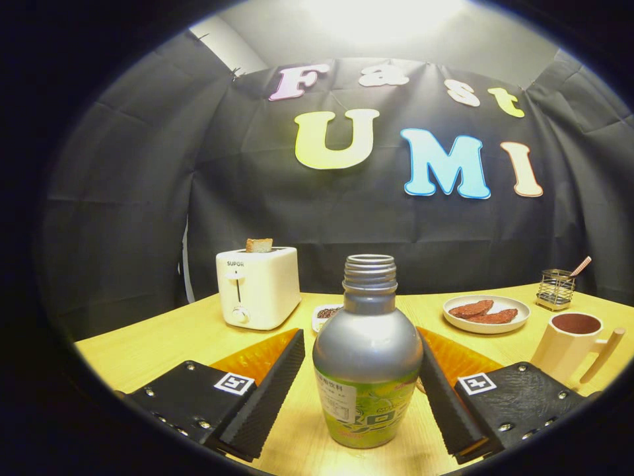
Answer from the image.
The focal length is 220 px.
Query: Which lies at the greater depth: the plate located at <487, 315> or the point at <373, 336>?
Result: the plate located at <487, 315>
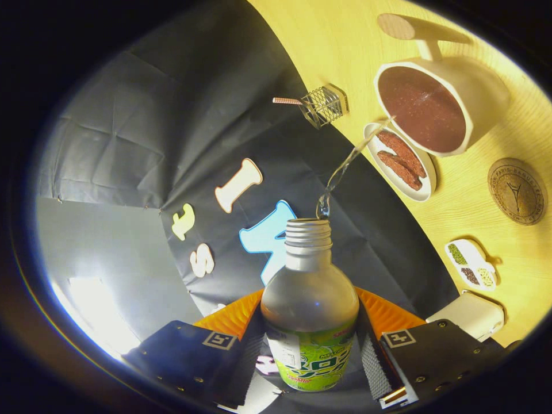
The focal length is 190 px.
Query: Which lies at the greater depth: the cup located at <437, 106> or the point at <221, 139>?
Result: the point at <221, 139>
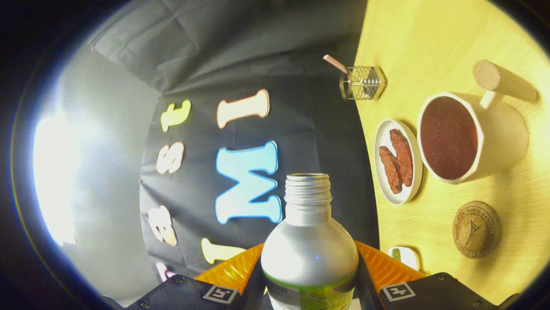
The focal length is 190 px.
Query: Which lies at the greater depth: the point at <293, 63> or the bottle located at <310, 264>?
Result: the point at <293, 63>
